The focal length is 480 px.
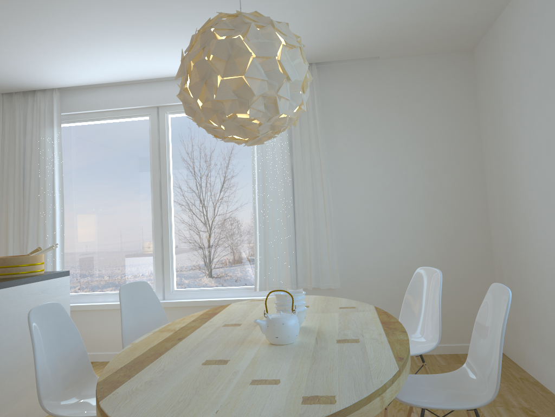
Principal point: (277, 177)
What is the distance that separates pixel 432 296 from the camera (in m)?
2.82

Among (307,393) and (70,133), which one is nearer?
(307,393)

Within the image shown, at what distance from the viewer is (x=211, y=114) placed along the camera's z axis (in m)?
2.11

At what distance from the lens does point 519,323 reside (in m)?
3.71

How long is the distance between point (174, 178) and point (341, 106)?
179cm

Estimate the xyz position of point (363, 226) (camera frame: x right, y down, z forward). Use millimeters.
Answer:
(795, 440, 4411)

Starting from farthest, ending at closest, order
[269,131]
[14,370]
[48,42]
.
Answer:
[48,42] > [14,370] > [269,131]

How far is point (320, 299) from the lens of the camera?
3.01 meters

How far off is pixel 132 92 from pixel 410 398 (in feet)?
12.8

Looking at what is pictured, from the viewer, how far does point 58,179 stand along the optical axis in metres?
4.81

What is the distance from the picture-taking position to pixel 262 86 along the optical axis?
2.03 m

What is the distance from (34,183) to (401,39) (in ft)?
12.3

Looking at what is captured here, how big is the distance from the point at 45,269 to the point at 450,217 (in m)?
3.86

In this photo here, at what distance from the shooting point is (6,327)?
2945 millimetres

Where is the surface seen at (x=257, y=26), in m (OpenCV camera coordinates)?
(-0.09, -0.66, 2.08)

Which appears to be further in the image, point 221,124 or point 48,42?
point 48,42

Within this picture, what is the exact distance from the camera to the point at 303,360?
1.68 m

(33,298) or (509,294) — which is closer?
(509,294)

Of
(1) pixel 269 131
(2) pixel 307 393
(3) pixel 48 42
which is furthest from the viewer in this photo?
(3) pixel 48 42

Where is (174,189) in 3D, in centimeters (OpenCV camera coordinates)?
(-103, 12, 478)

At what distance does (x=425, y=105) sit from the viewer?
175 inches

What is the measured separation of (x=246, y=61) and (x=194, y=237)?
3.00m

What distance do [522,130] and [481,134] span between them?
957 mm
